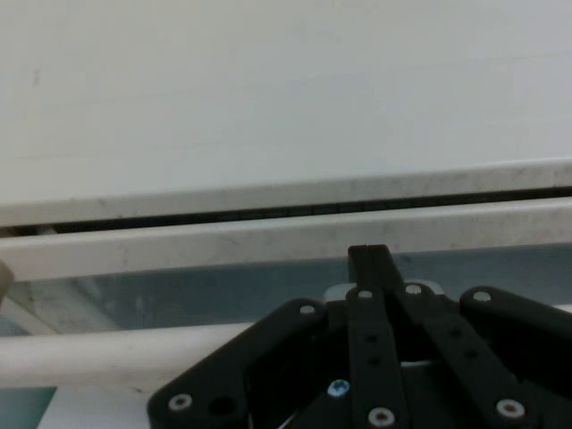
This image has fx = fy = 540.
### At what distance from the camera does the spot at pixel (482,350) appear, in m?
0.110

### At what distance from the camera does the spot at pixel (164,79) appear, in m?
0.219

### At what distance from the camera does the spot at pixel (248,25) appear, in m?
0.234

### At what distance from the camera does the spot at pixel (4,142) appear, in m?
0.211

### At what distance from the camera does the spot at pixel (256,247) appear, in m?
0.189

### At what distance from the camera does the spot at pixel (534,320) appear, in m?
0.133

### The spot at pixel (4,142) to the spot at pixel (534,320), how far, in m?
0.193

